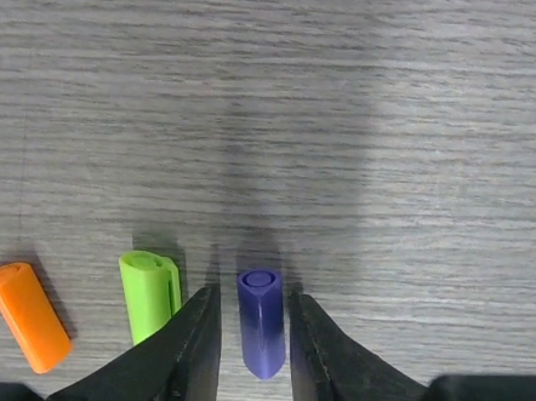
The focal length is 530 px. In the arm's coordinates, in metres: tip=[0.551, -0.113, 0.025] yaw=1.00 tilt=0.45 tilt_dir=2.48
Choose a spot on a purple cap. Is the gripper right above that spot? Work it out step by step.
Purple cap: pixel (260, 282)
Where the gripper would land: (253, 301)
Error right in the picture ≈ 0.001 m
Error up in the picture ≈ 0.009 m
Picture right, in the arm's axes = (cos(yaw), sin(yaw)) = (cos(1.00), sin(1.00)) = (0.540, 0.841)
Picture up, in the arm's axes = (-sin(yaw), cos(yaw)) = (-0.841, 0.540)
Move = error right × picture right + error up × picture up = 0.001 × (0.540, 0.841) + 0.009 × (-0.841, 0.540) = (-0.007, 0.006) m
Goal = tip + move = (0.551, -0.113) + (-0.007, 0.006) = (0.544, -0.107) m
Distance to move = √((-0.007)² + 0.006²) = 0.009 m
Lined up (within 0.02 m)? 0.009 < 0.02, so yes
